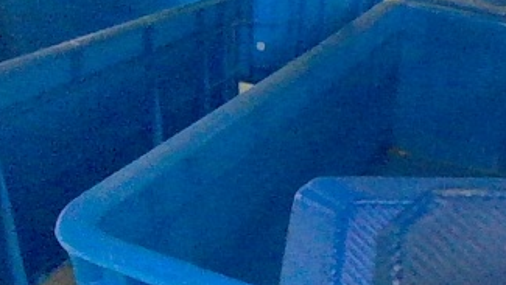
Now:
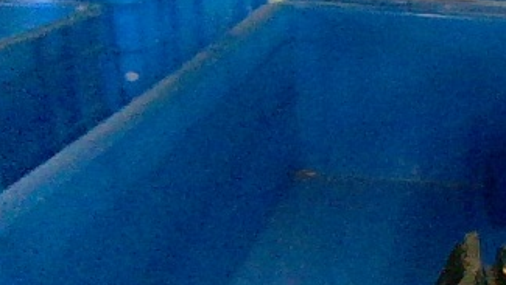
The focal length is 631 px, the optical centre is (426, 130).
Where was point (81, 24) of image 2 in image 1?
[233, 0]
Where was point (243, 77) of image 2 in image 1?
[359, 62]
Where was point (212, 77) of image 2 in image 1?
[336, 60]
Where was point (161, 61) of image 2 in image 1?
[286, 36]
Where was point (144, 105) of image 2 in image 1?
[279, 77]
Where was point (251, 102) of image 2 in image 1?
[362, 84]
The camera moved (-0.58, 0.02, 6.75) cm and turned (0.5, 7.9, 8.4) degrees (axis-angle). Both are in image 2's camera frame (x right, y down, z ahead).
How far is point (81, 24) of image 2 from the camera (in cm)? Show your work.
Match in image 1: (233, 0)
Lens distortion: small
Corrected for the turn = (233, 0) rotated by (-0.5, -7.9, -8.4) degrees = (116, 36)
Parallax in x = 116 - 81 = 35 px
Pixels from centre = 116 - 426 = -310 px
Depth = (focal length * move right - pixels from centre * move ahead) / parallax = (631 * (-0.58) - (-310) * 6.75) / 35 = (-365.98 - (-2092.5)) / 35 = 1726.52 / 35 = 49.3 cm
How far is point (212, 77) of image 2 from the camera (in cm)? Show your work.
Match in image 1: (336, 60)
Lens distortion: small
Corrected for the turn = (336, 60) rotated by (-0.5, -7.9, -8.4) degrees = (236, 84)
Parallax in x = 236 - 212 = 24 px
Pixels from centre = 236 - 426 = -190 px
Depth = (focal length * move right - pixels from centre * move ahead) / parallax = (631 * (-0.58) - (-190) * 6.75) / 24 = (-365.98 - (-1282.5)) / 24 = 916.52 / 24 = 38.2 cm
